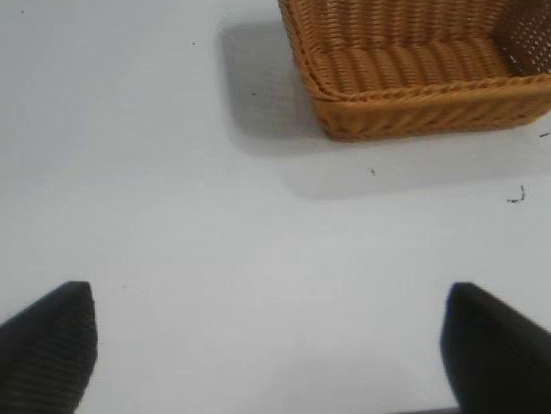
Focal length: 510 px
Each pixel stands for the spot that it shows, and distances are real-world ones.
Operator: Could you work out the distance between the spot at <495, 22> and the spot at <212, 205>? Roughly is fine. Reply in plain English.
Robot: Roughly 340mm.
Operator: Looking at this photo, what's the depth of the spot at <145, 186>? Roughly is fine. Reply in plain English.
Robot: Somewhere near 411mm.
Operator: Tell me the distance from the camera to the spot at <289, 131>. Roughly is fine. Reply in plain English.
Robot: Approximately 447mm.
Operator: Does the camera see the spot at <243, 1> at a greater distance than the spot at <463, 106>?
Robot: yep
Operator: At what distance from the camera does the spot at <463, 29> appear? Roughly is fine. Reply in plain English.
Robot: Around 513mm.
